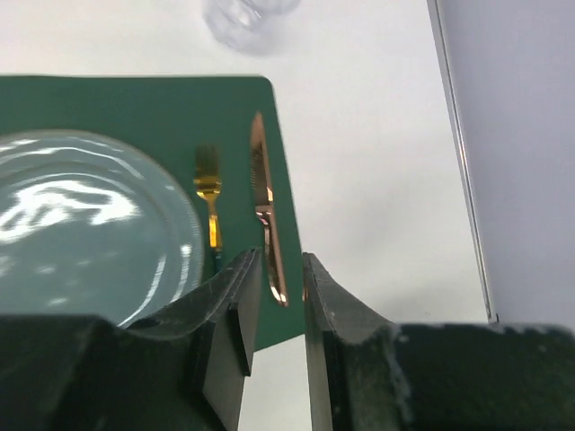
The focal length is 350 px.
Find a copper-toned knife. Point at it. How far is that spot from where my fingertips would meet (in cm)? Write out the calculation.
Where the fingertips would meet: pixel (280, 257), depth ≈ 15.0 cm
Copper-toned knife: pixel (258, 148), depth ≈ 38.7 cm
Ahead = object depth - fingertip depth = 38.7 - 15.0 = 23.7 cm
Right of the fingertips ≈ -3.2 cm
Down from the fingertips ≈ -9.3 cm
Straight-line distance = √(ahead² + right² + down²) = √(23.7² + (-3.2)² + (-9.3)²) = 25.7 cm
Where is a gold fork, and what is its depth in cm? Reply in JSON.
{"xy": [207, 180], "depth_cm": 35.9}
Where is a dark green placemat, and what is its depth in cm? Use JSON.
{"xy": [164, 116], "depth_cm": 34.7}
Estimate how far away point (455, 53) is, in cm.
57.6
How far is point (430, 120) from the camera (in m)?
0.505
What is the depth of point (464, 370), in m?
0.031
